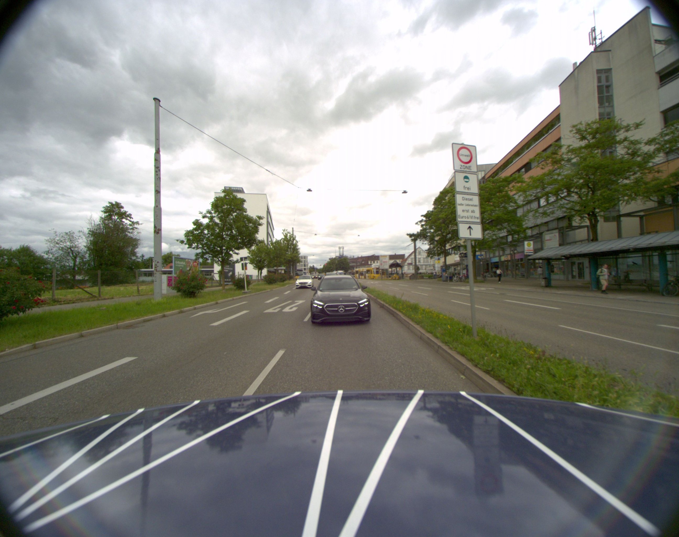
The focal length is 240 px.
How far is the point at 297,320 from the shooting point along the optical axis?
29.0 feet

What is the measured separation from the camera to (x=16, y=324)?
7.28m

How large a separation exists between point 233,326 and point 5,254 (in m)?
41.6

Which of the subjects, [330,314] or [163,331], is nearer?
[330,314]

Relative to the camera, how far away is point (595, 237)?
67.1 ft

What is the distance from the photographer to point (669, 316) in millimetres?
9468

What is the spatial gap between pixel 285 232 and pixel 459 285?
31.6m

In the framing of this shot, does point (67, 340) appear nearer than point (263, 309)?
Yes

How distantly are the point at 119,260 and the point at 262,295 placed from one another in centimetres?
3476

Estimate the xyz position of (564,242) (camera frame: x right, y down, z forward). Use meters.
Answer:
(23.83, -3.09, 25.41)

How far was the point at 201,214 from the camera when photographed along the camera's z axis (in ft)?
61.2

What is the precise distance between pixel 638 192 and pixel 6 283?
96.7 ft

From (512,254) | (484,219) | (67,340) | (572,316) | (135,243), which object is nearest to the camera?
(67,340)

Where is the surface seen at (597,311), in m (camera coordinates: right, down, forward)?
(11.49, 1.82, 10.67)

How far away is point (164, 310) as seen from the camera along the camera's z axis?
34.5 ft

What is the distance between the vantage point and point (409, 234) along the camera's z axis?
3775cm

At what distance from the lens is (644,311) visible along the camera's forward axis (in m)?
10.7

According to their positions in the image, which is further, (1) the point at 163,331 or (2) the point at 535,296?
(2) the point at 535,296

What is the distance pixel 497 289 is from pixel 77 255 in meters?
55.1

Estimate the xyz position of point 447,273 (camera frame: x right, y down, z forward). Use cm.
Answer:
(1628, 30, 3638)

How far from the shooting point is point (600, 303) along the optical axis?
42.7 feet

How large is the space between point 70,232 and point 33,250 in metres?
5.25

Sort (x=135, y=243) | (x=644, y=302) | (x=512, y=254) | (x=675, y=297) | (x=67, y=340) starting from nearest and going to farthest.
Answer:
1. (x=67, y=340)
2. (x=644, y=302)
3. (x=675, y=297)
4. (x=512, y=254)
5. (x=135, y=243)
